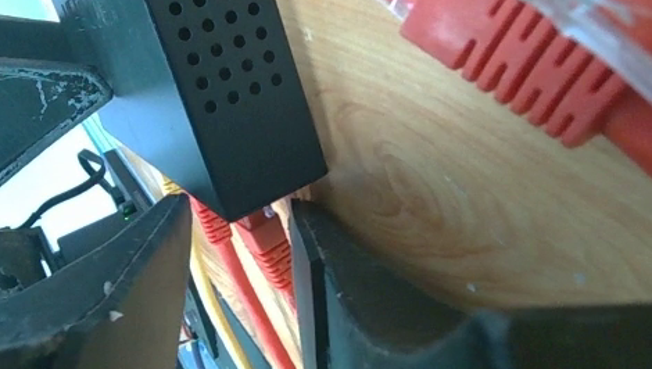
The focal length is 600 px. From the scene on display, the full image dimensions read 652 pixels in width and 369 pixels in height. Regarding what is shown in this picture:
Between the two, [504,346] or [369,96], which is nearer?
[504,346]

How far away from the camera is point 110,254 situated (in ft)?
0.33

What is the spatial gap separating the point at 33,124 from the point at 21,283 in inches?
8.92

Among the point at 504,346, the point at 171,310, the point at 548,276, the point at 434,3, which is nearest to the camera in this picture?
the point at 504,346

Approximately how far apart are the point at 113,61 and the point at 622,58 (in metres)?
0.14

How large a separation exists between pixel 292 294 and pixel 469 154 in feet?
0.30

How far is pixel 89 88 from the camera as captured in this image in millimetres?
183

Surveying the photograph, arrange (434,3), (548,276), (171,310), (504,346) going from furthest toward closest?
(171,310) → (548,276) → (434,3) → (504,346)

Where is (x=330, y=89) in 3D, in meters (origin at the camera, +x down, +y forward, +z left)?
(-0.018, 0.114, -0.001)

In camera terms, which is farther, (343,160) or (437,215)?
(343,160)

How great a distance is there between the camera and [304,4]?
4.27 inches

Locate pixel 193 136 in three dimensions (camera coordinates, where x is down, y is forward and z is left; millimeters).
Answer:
(-10, 117, 27)

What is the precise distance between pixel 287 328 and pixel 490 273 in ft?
0.43

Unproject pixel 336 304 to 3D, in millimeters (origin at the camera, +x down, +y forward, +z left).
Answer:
(16, 84, -1)

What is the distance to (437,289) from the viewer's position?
4.40 inches

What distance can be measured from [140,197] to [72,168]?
0.30 metres

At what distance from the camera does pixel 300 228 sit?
12.3 centimetres

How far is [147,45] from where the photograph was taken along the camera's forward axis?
0.12 meters

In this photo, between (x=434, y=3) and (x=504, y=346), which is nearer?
(x=504, y=346)

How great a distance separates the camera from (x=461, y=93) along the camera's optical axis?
8.2 centimetres

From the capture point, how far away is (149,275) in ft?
0.31

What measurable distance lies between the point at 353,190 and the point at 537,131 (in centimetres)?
5.5

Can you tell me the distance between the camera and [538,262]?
0.278ft
